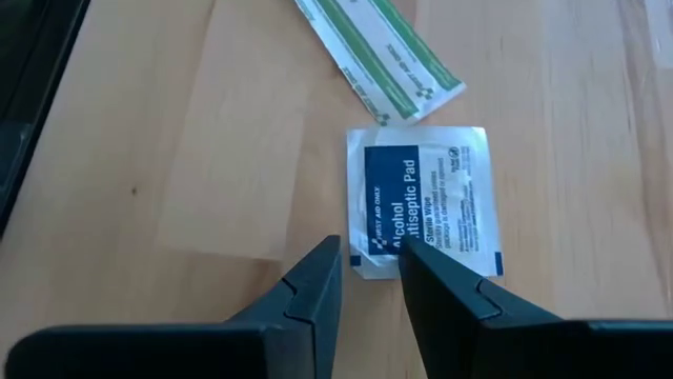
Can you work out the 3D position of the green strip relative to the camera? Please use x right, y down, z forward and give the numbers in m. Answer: (0.014, -0.050, 0.125)
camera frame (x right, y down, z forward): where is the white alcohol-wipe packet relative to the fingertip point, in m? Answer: (0.017, -0.015, 0.001)
